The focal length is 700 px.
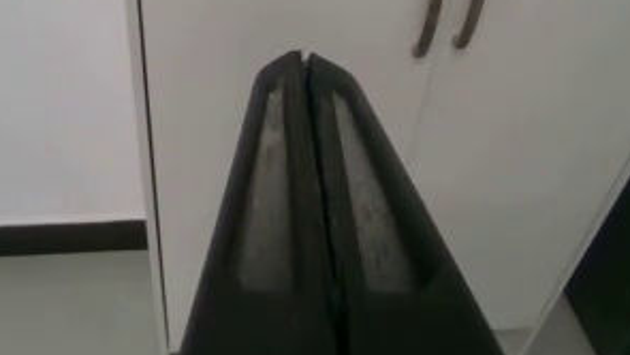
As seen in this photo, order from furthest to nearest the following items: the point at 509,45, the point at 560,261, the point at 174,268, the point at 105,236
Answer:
the point at 105,236
the point at 560,261
the point at 174,268
the point at 509,45

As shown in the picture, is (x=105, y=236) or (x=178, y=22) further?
(x=105, y=236)

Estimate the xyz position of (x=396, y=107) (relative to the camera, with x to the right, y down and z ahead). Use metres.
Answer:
(0.075, -0.067, 0.667)

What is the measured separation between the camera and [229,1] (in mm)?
537

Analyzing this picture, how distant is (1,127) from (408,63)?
65.1 centimetres

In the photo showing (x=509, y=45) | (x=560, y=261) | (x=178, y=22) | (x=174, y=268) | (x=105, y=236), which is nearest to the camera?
(x=178, y=22)

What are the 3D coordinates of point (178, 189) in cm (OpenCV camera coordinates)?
(-13.8, 1.1, 69.2)

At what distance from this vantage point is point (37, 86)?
0.942m

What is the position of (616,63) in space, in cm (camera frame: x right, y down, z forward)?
(28.7, -11.2, 69.2)

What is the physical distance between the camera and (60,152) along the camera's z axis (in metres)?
1.046

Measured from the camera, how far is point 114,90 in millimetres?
975

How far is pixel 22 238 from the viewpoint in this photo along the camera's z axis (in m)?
1.166

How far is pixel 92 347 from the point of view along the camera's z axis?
1115 mm

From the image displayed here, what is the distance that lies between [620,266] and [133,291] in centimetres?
77.3

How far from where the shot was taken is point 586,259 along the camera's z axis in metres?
1.203

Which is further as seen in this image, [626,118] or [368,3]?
[626,118]

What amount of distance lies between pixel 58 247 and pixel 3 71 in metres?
0.388

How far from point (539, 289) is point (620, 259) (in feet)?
0.654

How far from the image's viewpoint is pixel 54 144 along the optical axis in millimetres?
1028

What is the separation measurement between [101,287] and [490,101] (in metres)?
0.767

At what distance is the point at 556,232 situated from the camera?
89.3 cm

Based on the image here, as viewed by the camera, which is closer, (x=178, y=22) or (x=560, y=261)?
(x=178, y=22)

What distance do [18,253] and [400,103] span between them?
32.22 inches
